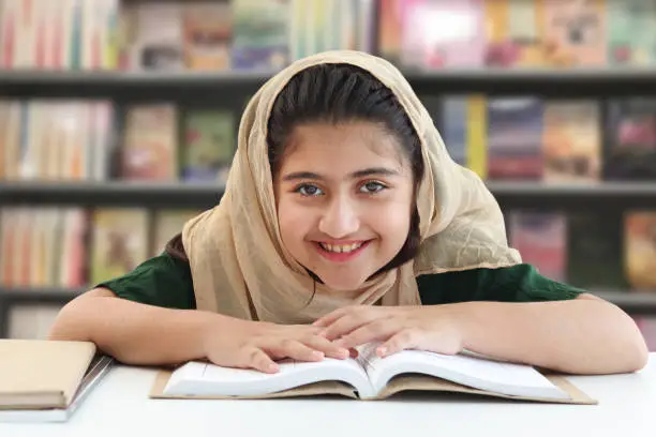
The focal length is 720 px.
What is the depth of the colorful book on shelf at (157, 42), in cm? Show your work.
Edge pixels: (157, 3), (157, 71)
Real size ≈ 24.0 cm
Size in the image = 71 - 3 = 68 px
Depth = focal length × real size / size in the image = 720 × 24.0 / 68 = 254.1 cm
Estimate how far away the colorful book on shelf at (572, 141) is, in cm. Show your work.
Edge pixels: (571, 100), (571, 181)
Real size ≈ 27.6 cm
Size in the image = 181 - 100 = 81 px
Depth = focal length × real size / size in the image = 720 × 27.6 / 81 = 245.3 cm
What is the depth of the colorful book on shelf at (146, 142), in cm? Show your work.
Edge pixels: (150, 104), (150, 179)
Real size ≈ 26.5 cm
Size in the image = 179 - 104 = 75 px
Depth = focal length × real size / size in the image = 720 × 26.5 / 75 = 254.4 cm
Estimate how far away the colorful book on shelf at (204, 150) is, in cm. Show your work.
Edge pixels: (208, 109), (208, 181)
Real size ≈ 25.3 cm
Size in the image = 181 - 109 = 72 px
Depth = focal length × real size / size in the image = 720 × 25.3 / 72 = 253.0 cm
